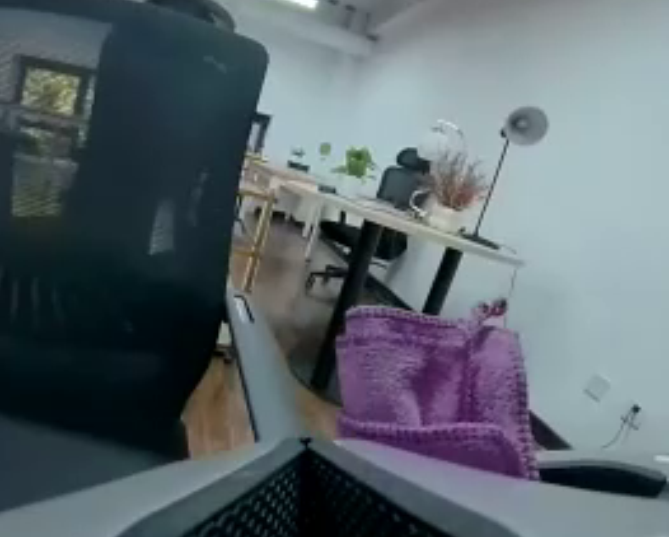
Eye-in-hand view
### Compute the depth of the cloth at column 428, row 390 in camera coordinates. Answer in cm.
13.1 centimeters from the camera.

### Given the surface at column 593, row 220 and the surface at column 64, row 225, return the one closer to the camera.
That's the surface at column 64, row 225.

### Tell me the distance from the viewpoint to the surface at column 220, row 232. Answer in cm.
It's 42.3 centimeters away.

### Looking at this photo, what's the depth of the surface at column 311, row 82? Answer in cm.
That's 475.9 centimeters.

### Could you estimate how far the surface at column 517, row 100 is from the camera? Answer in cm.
It's 206.1 centimeters away.

